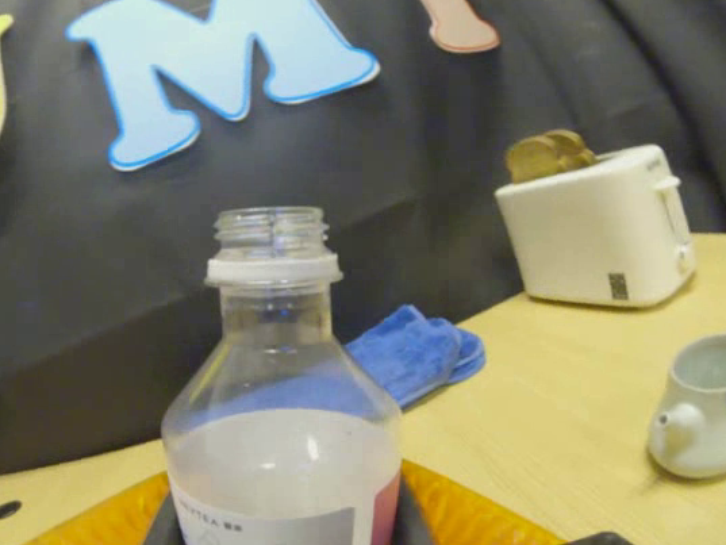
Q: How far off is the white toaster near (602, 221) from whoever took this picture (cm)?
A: Approximately 39 cm.
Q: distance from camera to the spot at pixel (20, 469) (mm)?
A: Around 426 mm.
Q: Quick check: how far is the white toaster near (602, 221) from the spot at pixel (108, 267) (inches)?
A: roughly 22 in
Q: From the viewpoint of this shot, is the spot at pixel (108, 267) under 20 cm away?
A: No.
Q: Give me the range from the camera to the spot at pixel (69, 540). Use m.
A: Roughly 0.07 m from the viewpoint.
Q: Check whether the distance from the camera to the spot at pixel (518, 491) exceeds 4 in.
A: Yes.
